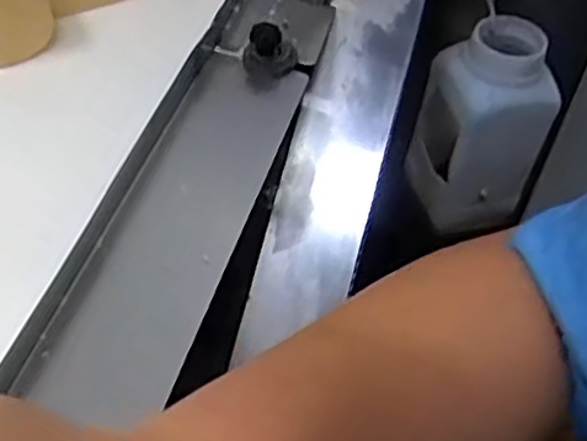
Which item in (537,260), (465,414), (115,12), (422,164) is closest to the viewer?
(465,414)

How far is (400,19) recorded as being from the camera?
2.095ft

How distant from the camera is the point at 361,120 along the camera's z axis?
24.94 inches

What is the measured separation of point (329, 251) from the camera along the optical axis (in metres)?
0.614

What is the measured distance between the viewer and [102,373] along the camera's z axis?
0.571m

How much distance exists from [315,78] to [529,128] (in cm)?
21.3

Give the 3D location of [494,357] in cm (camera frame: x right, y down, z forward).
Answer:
(7.4, 5.1, 30.0)

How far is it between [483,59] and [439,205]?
0.565 feet

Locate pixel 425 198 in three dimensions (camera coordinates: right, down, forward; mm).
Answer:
(133, -22, 810)

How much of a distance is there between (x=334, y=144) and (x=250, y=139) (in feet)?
0.233

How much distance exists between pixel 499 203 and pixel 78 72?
1.438ft

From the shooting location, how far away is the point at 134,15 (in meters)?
0.648

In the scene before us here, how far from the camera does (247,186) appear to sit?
0.601 meters

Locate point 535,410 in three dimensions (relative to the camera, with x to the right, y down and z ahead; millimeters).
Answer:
(92, 72, 310)

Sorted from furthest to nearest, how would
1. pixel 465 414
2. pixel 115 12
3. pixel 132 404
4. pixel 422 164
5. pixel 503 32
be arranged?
pixel 422 164, pixel 503 32, pixel 115 12, pixel 132 404, pixel 465 414

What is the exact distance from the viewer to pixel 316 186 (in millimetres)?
625

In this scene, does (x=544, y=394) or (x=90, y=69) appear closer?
(x=544, y=394)

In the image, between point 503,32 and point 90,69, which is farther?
point 503,32

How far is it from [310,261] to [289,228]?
0.031 meters

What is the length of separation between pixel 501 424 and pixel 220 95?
354mm

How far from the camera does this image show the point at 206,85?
0.584m

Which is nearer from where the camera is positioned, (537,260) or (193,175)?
(537,260)

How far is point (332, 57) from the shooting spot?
2.062ft
